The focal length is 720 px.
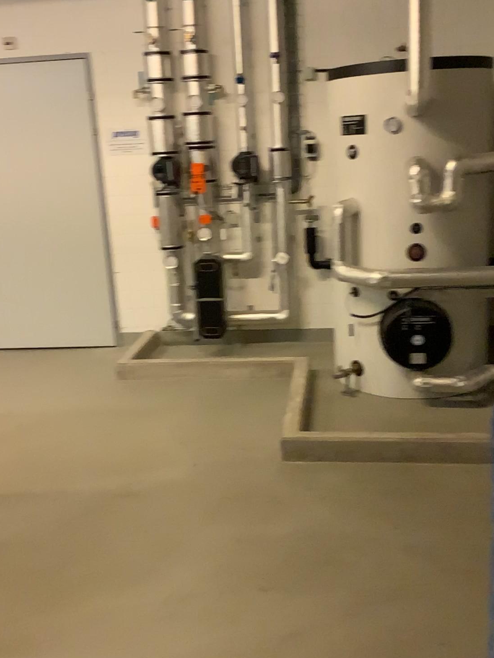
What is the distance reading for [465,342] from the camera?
4.32 m

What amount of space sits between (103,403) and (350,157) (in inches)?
84.4

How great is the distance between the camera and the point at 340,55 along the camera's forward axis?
396cm

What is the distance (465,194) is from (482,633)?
233cm

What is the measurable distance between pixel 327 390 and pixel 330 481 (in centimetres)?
111

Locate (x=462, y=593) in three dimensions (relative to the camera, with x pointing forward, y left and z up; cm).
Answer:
(258, -76, -93)

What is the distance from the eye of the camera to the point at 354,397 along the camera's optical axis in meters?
4.38

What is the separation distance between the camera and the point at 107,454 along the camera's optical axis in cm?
386

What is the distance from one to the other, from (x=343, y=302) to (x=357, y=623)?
2357mm

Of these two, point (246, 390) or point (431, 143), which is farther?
point (246, 390)

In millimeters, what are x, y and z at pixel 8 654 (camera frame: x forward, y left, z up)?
(2440, 783, -1069)

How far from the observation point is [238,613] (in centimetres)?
257

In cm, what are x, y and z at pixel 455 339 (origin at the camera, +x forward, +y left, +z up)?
(433, -125, -6)

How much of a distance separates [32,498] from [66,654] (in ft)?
3.71

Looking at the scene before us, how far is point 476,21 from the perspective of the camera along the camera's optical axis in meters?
4.10

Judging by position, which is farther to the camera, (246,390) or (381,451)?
(246,390)

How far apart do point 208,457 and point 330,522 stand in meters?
0.88

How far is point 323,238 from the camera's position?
4.36m

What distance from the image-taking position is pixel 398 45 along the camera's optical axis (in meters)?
3.75

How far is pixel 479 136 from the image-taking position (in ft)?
13.2

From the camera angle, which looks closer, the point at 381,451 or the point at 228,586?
the point at 228,586

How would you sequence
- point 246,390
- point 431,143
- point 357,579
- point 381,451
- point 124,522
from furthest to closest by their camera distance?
point 246,390 → point 431,143 → point 381,451 → point 124,522 → point 357,579

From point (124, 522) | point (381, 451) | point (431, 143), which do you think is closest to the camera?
point (124, 522)
